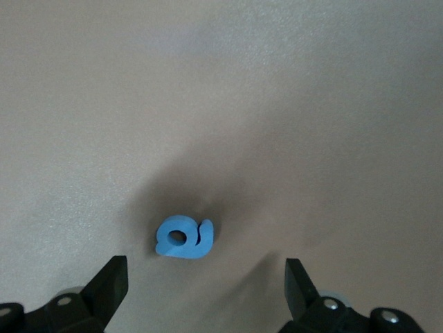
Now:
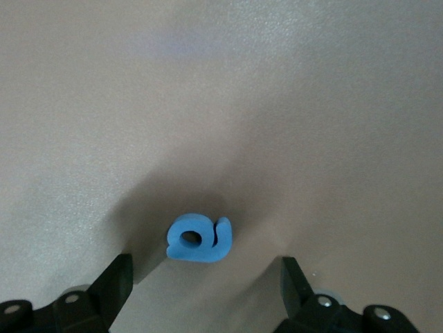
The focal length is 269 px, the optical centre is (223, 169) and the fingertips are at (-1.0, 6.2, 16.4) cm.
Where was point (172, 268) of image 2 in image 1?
[160, 263]
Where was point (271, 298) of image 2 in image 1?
[261, 294]
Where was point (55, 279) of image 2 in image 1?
[56, 271]
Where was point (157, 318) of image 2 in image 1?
[146, 308]
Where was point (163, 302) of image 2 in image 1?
[151, 294]
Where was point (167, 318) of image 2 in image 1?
[156, 309]
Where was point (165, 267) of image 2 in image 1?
[154, 262]
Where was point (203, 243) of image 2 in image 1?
[188, 242]
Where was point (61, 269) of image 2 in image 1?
[62, 262]
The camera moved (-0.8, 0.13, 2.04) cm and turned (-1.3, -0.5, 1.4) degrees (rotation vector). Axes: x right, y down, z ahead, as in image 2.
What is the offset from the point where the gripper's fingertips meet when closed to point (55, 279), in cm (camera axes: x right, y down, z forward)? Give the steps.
Same point in image 1: (56, 271)
Lens distortion: small
Corrected for the turn = (56, 271) rotated by (1.3, 0.5, -1.4) degrees = (63, 268)
Parallax in y = 268 - 279 = -11 px
Pixels from centre = 268 - 169 = 99 px
Depth = (focal length × move down - pixels from centre × move ahead) / parallax = (269 × 0.13 - 99 × 2.04) / (-11) = (34.97 - 201.96) / (-11) = -166.99 / (-11) = 15.2 cm
Right of the camera = (x - centre x) × depth / focal length = (55 - 223) × 15.2 / 269 = -9.5 cm
Down from the camera = (y - centre y) × depth / focal length = (279 - 169) × 15.2 / 269 = 6.2 cm
Offset = (right, down, depth) - fingertips = (-9.5, 6.2, 15.2) - (-1.0, 6.2, 16.4) = (-8.5, 0.0, -1.2) cm
If I closed now, would that point be between the fingertips? no
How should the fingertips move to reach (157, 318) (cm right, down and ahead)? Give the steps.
Same point in image 1: (146, 308)
Lens distortion: small
Corrected for the turn = (146, 308) rotated by (1.3, 0.5, -1.4) degrees = (153, 302)
Parallax in y = 302 - 318 = -16 px
Pixels from centre = 302 - 169 = 133 px
Depth = (focal length × move down - pixels from centre × move ahead) / parallax = (269 × 0.13 - 133 × 2.04) / (-16) = (34.97 - 271.32) / (-16) = -236.35 / (-16) = 14.8 cm
Right of the camera = (x - centre x) × depth / focal length = (157 - 223) × 14.8 / 269 = -3.6 cm
Down from the camera = (y - centre y) × depth / focal length = (318 - 169) × 14.8 / 269 = 8.2 cm
Offset = (right, down, depth) - fingertips = (-3.6, 8.2, 14.8) - (-1.0, 6.2, 16.4) = (-2.6, 2.0, -1.6) cm
If I closed now, would that point be between the fingertips? no
